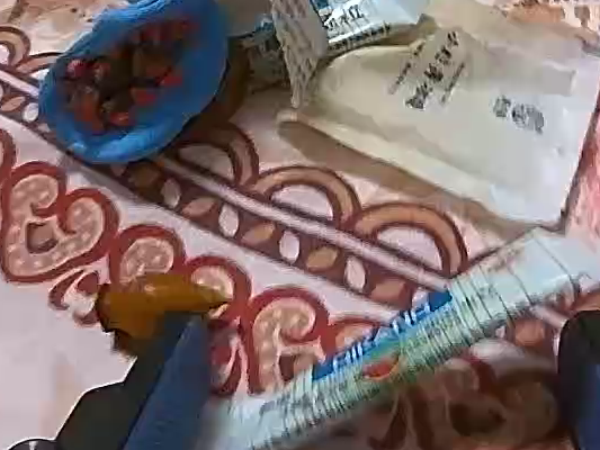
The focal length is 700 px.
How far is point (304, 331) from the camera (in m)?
0.125
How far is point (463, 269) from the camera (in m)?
0.138
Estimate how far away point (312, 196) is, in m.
0.147
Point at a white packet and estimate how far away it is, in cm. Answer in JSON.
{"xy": [483, 100], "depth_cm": 16.6}
